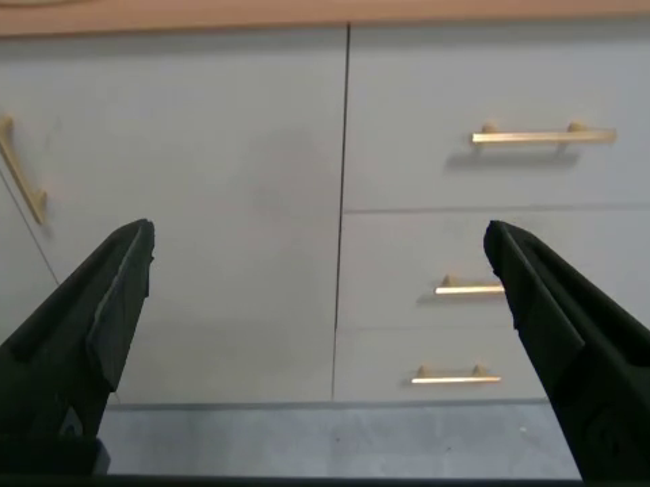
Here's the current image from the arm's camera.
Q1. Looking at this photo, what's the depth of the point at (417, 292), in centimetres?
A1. 58.4 cm.

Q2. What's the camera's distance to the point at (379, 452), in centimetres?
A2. 81.5 cm.

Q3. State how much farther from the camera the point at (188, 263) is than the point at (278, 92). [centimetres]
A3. 12.8 cm.

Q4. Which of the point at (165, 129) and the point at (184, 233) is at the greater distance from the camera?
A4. The point at (184, 233).

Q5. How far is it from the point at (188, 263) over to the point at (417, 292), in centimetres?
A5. 29.0 cm.

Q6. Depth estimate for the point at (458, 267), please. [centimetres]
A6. 55.9 cm.

